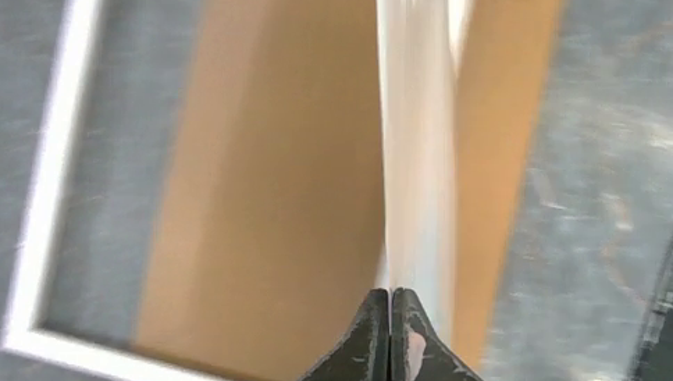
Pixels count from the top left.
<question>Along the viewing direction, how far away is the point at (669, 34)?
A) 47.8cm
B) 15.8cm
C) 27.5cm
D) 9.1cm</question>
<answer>A) 47.8cm</answer>
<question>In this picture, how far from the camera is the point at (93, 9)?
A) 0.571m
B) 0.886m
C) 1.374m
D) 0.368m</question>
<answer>A) 0.571m</answer>
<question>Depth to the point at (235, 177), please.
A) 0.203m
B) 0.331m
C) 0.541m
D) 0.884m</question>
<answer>C) 0.541m</answer>
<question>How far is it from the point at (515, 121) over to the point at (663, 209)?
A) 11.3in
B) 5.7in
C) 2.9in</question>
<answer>B) 5.7in</answer>
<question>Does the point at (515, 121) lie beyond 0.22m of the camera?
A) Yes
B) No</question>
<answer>A) Yes</answer>
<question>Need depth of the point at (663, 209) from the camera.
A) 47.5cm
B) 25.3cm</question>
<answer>A) 47.5cm</answer>
